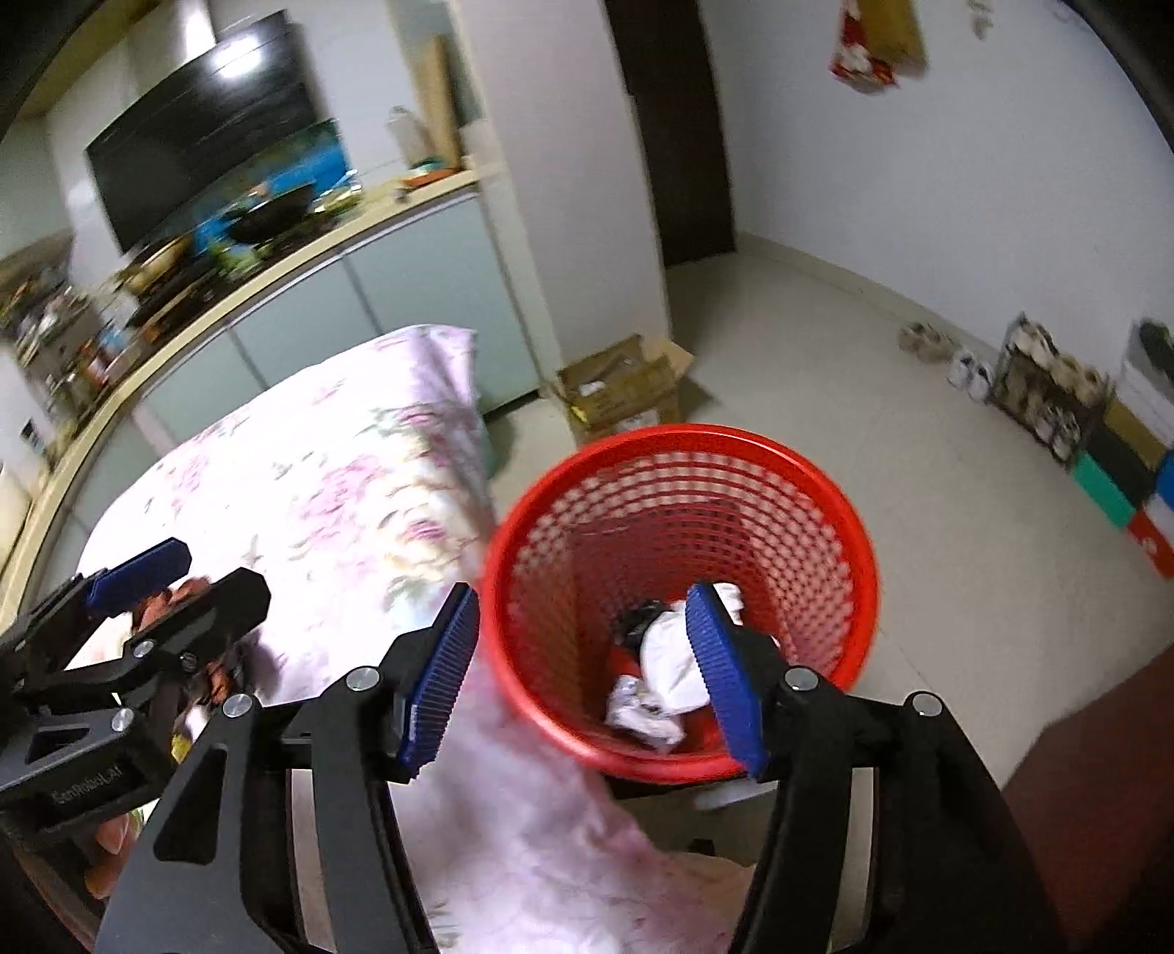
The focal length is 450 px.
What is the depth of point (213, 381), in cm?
90.0
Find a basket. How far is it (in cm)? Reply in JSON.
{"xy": [650, 511], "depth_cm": 31.8}
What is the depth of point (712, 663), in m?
0.097
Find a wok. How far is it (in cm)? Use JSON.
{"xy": [279, 213], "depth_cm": 88.7}
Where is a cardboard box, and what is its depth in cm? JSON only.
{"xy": [621, 389], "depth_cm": 104.5}
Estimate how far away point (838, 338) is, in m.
1.390
